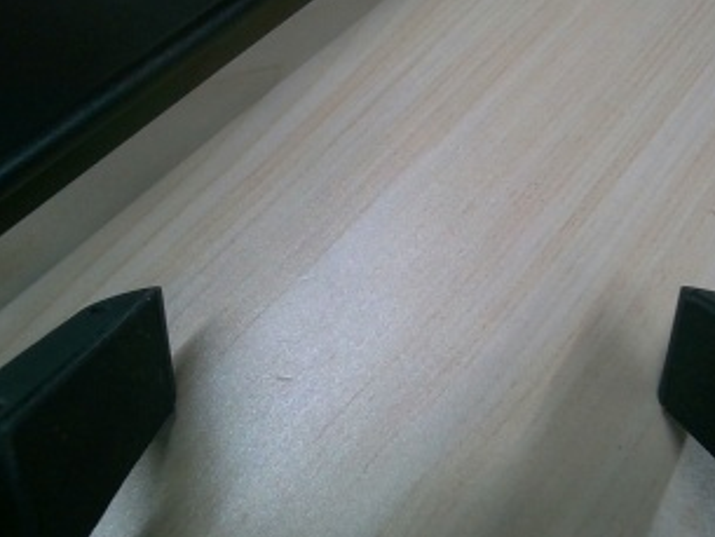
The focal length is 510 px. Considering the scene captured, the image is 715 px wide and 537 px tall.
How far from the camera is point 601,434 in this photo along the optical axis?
4.96 inches

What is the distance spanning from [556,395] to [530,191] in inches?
2.41

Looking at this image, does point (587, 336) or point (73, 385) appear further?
point (587, 336)

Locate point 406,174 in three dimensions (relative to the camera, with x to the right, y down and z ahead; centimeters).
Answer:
(1.5, -2.9, 15.7)

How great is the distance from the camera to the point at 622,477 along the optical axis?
0.400 feet

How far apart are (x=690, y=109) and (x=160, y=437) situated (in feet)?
0.610

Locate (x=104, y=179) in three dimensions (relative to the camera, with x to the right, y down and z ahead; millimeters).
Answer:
(-78, -28, 159)

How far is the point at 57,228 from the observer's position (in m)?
0.152

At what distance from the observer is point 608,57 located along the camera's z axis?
175 mm

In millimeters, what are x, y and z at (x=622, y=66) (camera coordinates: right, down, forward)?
(91, -70, 173)

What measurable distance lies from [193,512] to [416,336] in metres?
0.069

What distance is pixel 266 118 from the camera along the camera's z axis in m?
0.167

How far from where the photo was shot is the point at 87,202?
0.156m

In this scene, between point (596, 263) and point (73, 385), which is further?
point (596, 263)

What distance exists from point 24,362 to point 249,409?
0.066 meters

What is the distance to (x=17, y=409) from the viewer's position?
0.200 feet

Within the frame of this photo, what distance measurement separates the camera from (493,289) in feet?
0.465

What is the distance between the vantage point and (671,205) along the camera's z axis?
0.496 feet

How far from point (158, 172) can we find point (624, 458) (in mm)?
154

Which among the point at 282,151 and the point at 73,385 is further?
the point at 282,151

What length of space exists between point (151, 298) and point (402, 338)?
0.223ft
